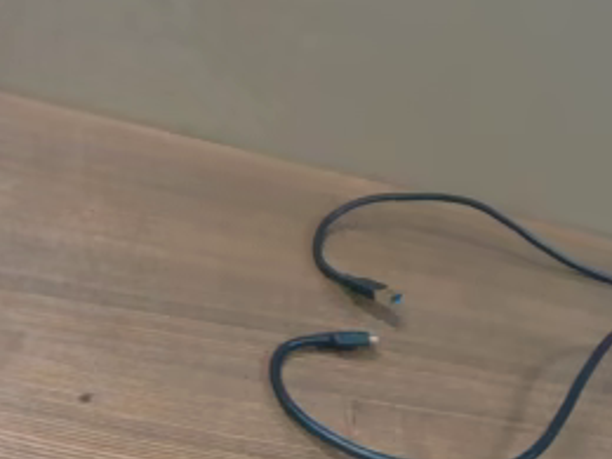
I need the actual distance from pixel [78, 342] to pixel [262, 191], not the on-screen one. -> About 8.8in
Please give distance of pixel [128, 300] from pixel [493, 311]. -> About 9.3in
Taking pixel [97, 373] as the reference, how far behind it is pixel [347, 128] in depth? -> About 10.4in
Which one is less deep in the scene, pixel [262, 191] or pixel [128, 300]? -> Pixel [128, 300]
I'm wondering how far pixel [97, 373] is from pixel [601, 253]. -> About 17.3in
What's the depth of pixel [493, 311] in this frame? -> About 19.5in
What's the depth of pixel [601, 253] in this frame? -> About 24.6in
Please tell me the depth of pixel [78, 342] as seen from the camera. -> About 14.5in
